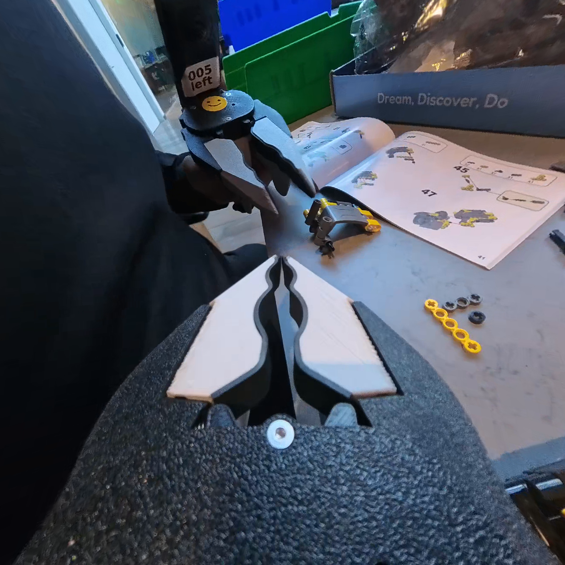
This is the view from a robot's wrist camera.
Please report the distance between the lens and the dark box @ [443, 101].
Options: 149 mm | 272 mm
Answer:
272 mm
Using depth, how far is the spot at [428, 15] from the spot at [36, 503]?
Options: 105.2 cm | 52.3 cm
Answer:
52.3 cm
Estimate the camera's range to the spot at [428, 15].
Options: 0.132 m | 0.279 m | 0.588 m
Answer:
0.279 m
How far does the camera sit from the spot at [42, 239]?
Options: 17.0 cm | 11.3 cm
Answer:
11.3 cm
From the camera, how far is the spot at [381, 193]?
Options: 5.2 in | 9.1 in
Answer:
9.1 in
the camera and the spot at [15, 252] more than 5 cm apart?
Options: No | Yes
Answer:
Yes
